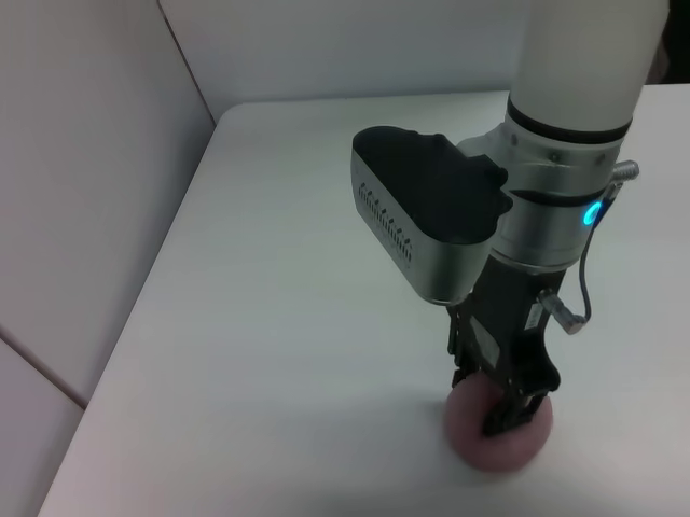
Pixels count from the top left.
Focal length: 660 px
(1) From where this photo was taken, how far away is the spot at column 621, row 425, in centimetres? Leave out the unit.
Solution: 50.1
(2) Now find how far the spot at column 621, row 425 is from the spot at column 192, row 346. Answer in centimetres. Leave out the unit.
Solution: 36.5
(3) Let me know whether the spot at column 192, row 346 is farther from the camera than 100 cm. Answer yes or no.
Solution: No.
(4) depth of the spot at column 150, row 491
Answer in centimetres. Leave out the unit.
Solution: 53.3
(5) Between the spot at column 150, row 491 and the spot at column 137, row 148, what's the distance, in centimetres? Leave out the unit.
Solution: 34.9
